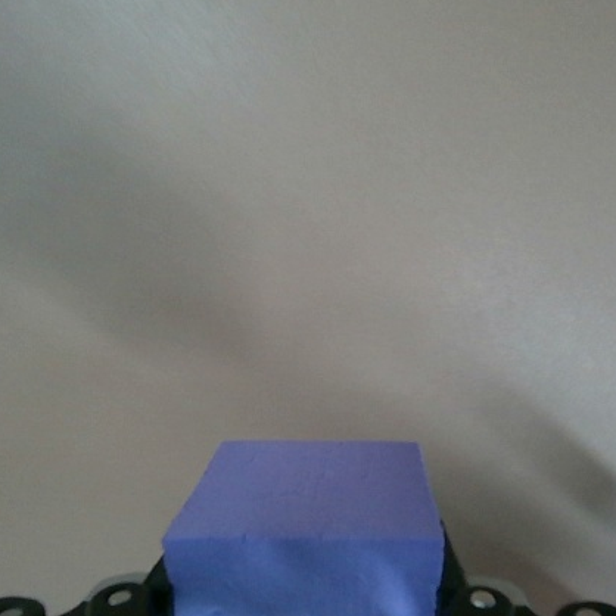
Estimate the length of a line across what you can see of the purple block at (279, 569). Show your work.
Physical size: about 5.8 cm
Endpoints: (167, 569), (441, 569)
Apparent size = 441 - 167 = 274 px
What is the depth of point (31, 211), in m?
0.311
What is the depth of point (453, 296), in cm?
33.6
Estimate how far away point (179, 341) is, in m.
0.335
